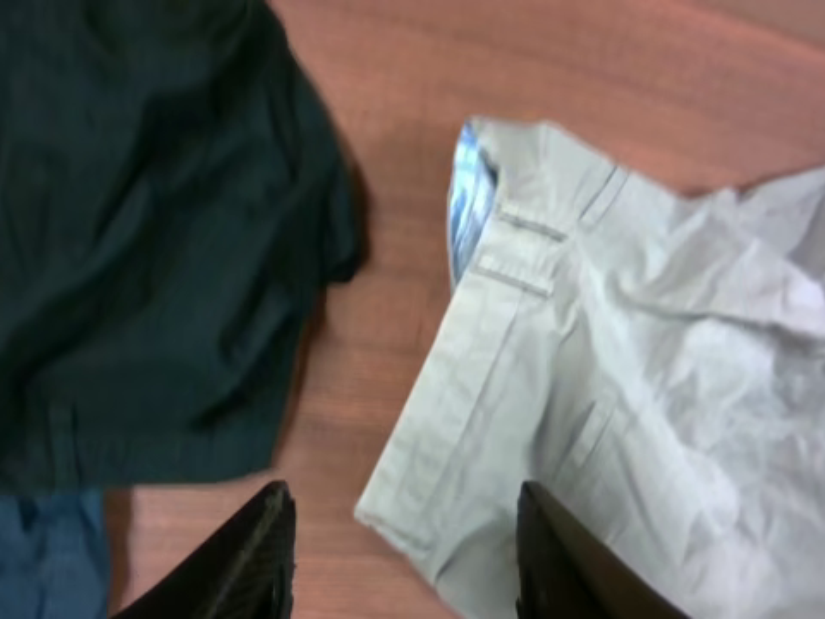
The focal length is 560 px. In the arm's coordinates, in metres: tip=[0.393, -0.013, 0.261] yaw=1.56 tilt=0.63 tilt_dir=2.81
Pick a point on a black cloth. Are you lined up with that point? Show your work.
Black cloth: at (109, 226)
Going straight down, the gripper lands at: (311, 418)
Error right in the image ≈ -0.103 m
Error up in the image ≈ 0.094 m
Image right, in the arm's axes = (cos(yaw), sin(yaw)) = (cos(1.56), sin(1.56)) = (0.011, 1.000)
Image up, in the arm's axes = (-sin(yaw), cos(yaw)) = (-1.000, 0.011)
Move = error right × image right + error up × image up = -0.103 × (0.011, 1.000) + 0.094 × (-1.000, 0.011) = (-0.095, -0.102) m
New position = tip + move = (0.393, -0.013) + (-0.095, -0.102) = (0.298, -0.115) m
Distance to move = √((-0.095)² + (-0.102)²) = 0.139 m
Lined up (within 0.02 m)? 0.139 ≥ 0.02, so no
